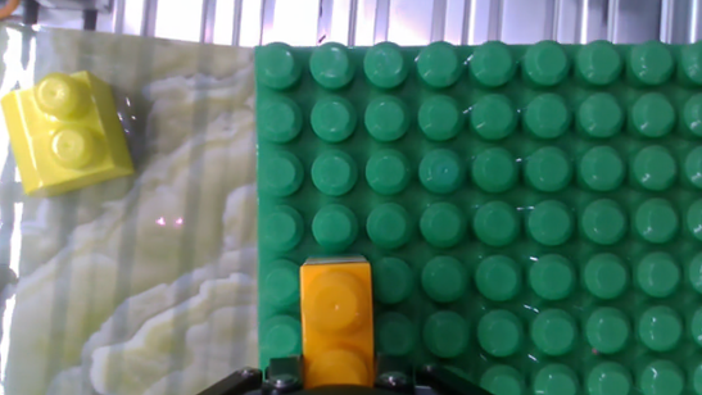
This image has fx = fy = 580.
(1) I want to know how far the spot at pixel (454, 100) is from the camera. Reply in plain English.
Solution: The camera is separated from the spot at pixel (454, 100) by 0.204 m.
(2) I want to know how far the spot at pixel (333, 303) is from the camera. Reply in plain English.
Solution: The camera is separated from the spot at pixel (333, 303) by 0.158 m.
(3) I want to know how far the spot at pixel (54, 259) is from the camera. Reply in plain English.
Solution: The camera is separated from the spot at pixel (54, 259) by 0.386 m.
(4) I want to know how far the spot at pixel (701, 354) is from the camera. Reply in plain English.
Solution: The camera is separated from the spot at pixel (701, 354) by 0.226 m.
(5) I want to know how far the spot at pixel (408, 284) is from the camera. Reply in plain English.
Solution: The camera is separated from the spot at pixel (408, 284) by 0.192 m.
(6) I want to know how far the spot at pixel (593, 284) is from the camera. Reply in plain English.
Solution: The camera is separated from the spot at pixel (593, 284) by 0.222 m.
